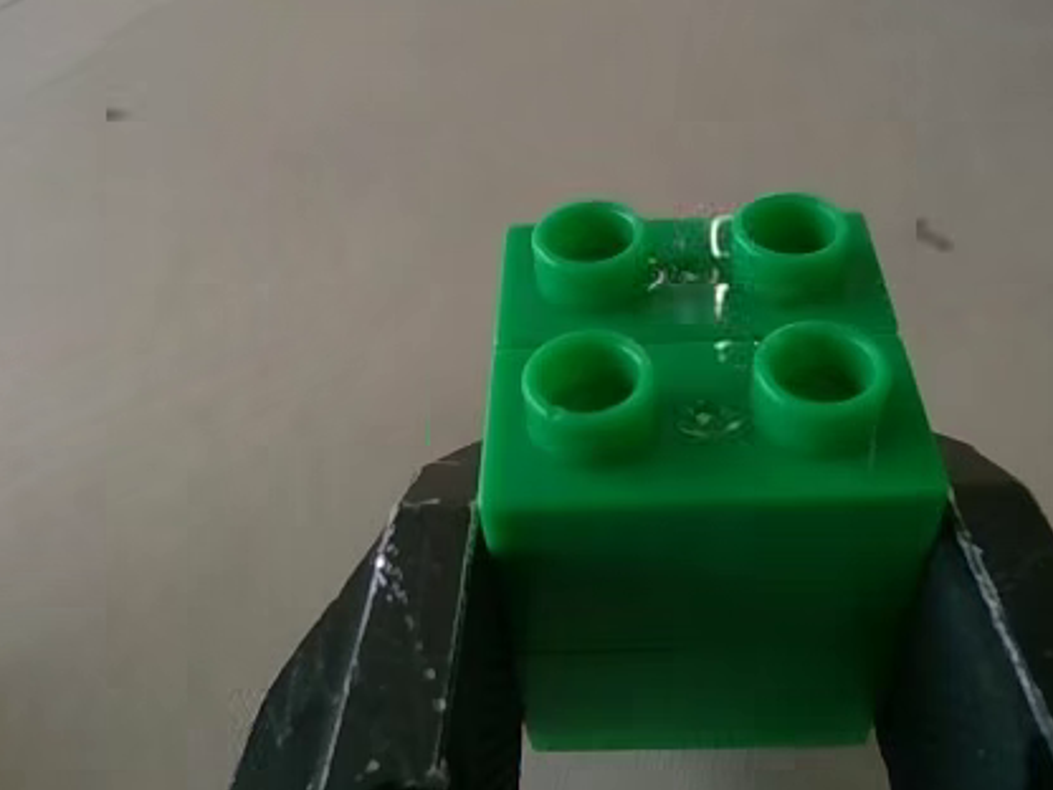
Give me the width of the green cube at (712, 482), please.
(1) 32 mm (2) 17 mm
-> 1
